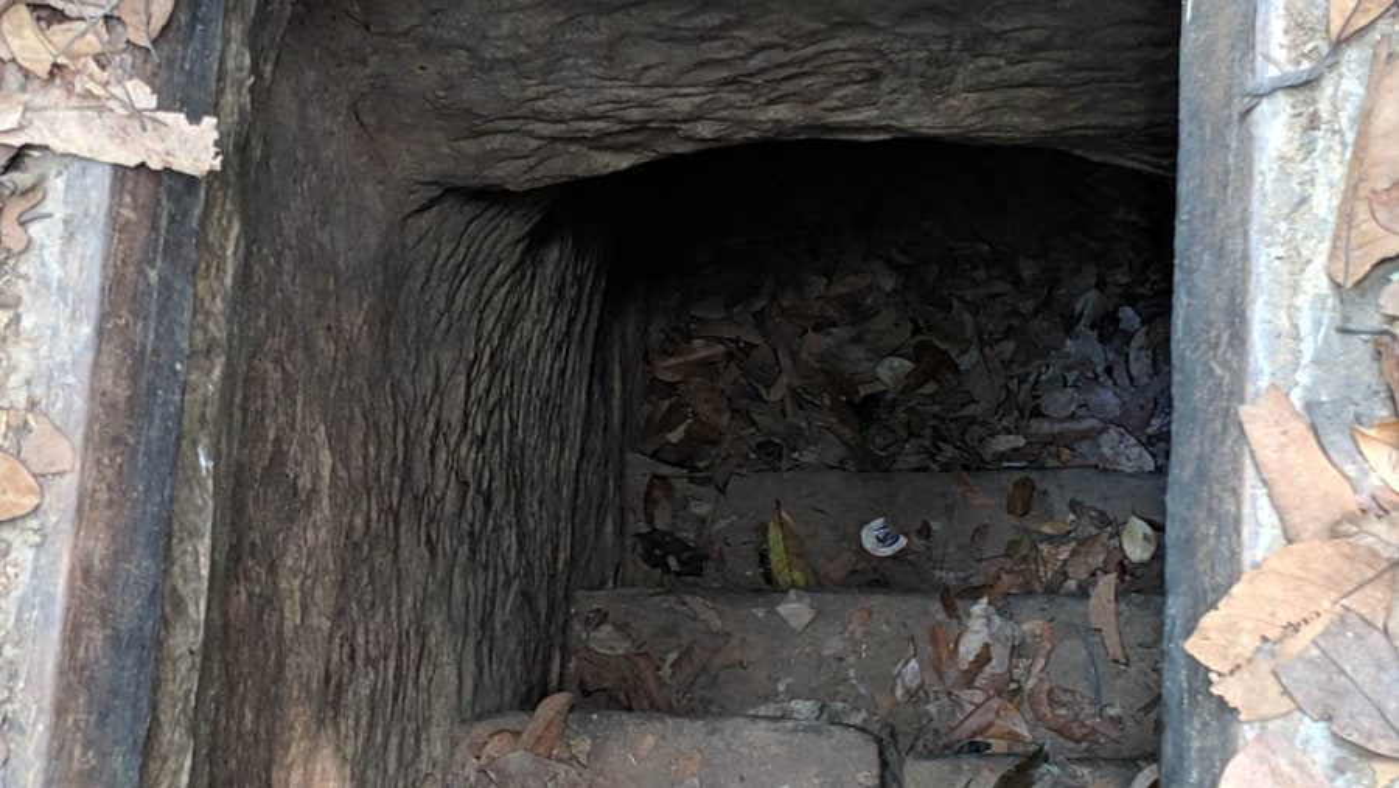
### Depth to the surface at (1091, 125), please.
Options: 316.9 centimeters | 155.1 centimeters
155.1 centimeters

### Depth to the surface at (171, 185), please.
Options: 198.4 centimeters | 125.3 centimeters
125.3 centimeters

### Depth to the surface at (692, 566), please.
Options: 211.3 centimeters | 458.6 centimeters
211.3 centimeters

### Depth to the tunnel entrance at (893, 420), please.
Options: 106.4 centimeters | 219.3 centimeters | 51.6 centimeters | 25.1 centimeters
219.3 centimeters

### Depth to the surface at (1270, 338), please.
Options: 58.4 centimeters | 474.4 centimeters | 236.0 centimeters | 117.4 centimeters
117.4 centimeters

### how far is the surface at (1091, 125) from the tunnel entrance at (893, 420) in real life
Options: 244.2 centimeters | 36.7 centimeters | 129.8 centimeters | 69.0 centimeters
69.0 centimeters

